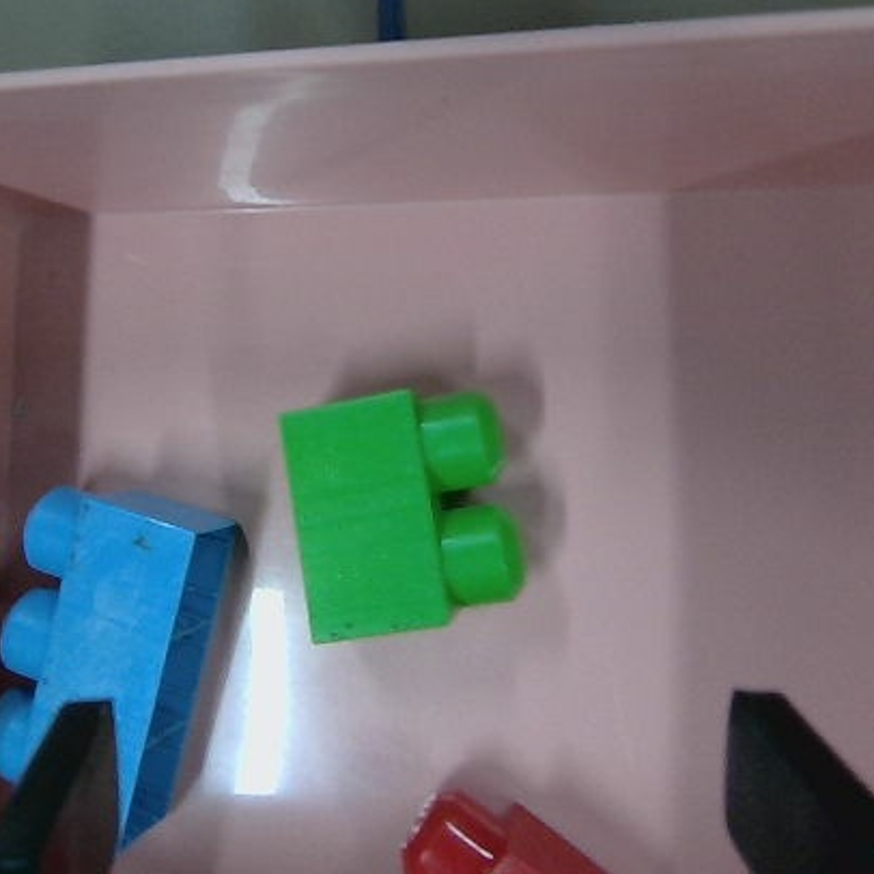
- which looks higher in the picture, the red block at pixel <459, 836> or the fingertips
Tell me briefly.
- In the picture, the fingertips appear higher than the red block at pixel <459, 836>.
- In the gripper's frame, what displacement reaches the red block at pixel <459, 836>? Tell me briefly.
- You'd move 0.019 m right, 0.080 m down and 0.097 m forward.
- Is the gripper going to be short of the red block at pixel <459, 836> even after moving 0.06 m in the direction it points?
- Yes
